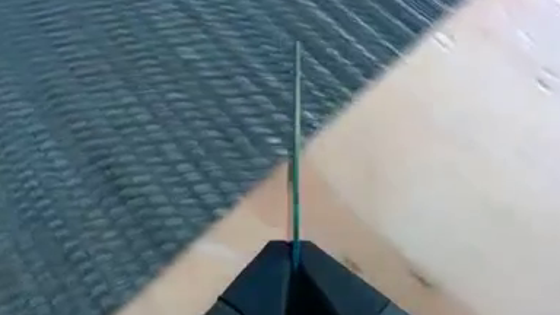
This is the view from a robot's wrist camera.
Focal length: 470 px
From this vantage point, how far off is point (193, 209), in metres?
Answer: About 0.170m.
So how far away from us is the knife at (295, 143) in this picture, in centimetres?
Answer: About 17.0cm.
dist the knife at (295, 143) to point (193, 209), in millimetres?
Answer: About 44mm.
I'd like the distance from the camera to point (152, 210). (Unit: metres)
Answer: About 0.174m.
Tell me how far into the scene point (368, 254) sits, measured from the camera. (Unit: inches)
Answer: About 6.0in.
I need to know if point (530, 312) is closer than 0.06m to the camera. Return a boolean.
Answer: False
